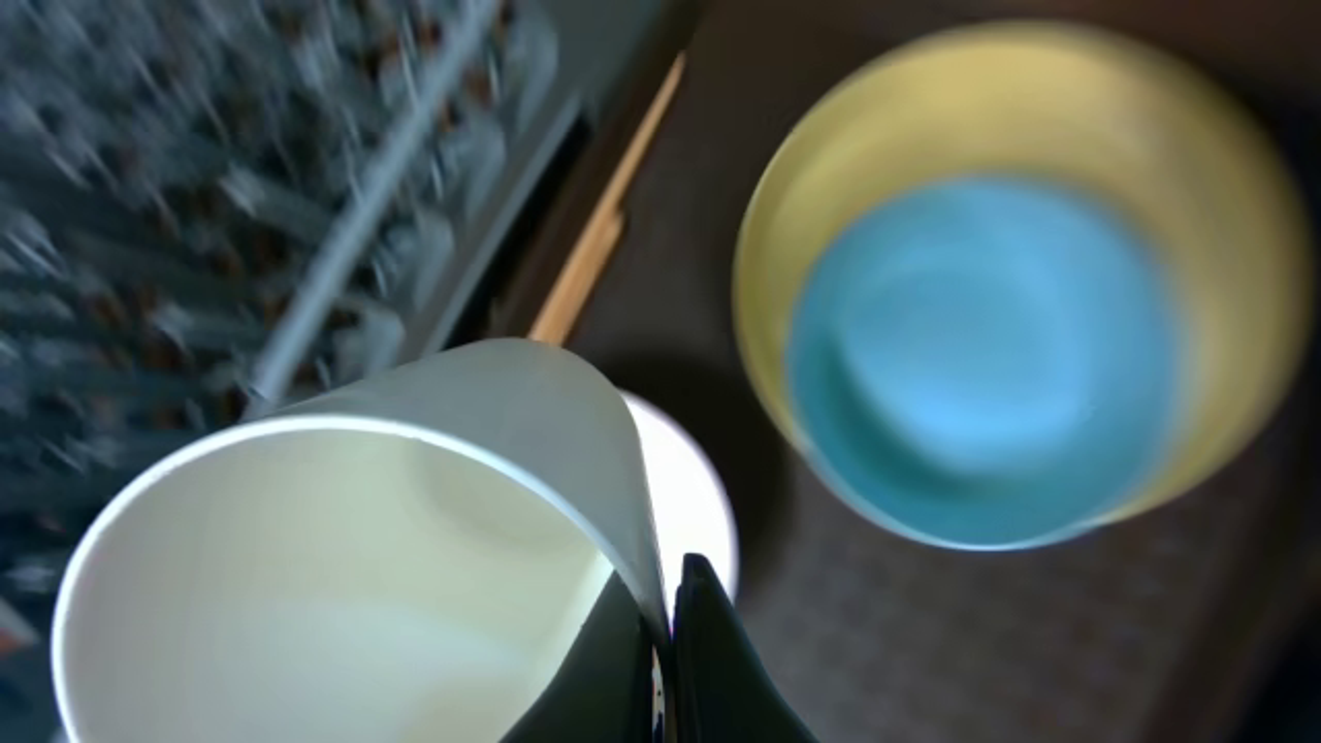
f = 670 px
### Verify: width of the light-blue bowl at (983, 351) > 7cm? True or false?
true

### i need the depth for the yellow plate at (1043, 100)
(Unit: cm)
24.9cm

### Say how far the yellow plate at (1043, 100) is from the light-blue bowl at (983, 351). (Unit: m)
0.097m

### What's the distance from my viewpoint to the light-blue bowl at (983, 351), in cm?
25.4cm

